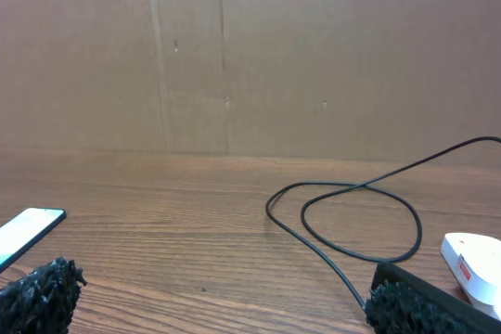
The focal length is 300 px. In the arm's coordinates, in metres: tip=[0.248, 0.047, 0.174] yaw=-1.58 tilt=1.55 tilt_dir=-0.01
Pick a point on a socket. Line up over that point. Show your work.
Socket: pixel (485, 264)
Where the gripper would land: below the image
Error right in the image ≈ 0.225 m
Error up in the image ≈ 0.135 m
Image right, in the arm's axes = (cos(yaw), sin(yaw)) = (cos(-1.58), sin(-1.58)) = (-0.009, -1.000)
Image up, in the arm's axes = (-sin(yaw), cos(yaw)) = (1.000, -0.009)
Move = error right × image right + error up × image up = 0.225 × (-0.009, -1.000) + 0.135 × (1.000, -0.009) = (0.133, -0.226) m
New position = tip + move = (0.248, 0.047) + (0.133, -0.226) = (0.381, -0.179) m
Distance to move = √(0.133² + (-0.226)²) = 0.262 m
Lined up to begin with (within 0.02 m)? 0.262 ≥ 0.02, so no
